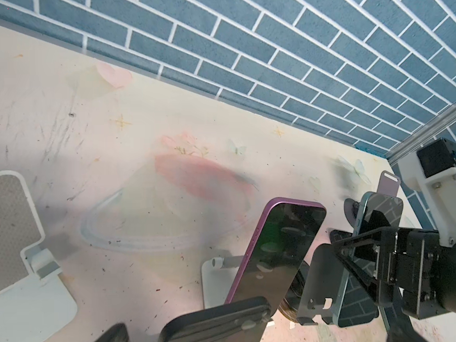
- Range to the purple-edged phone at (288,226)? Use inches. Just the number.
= 9.5
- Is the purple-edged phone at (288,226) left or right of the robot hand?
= right
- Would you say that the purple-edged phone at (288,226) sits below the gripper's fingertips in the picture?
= no
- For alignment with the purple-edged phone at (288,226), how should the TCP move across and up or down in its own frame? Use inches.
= right by 1.1, then down by 2.4
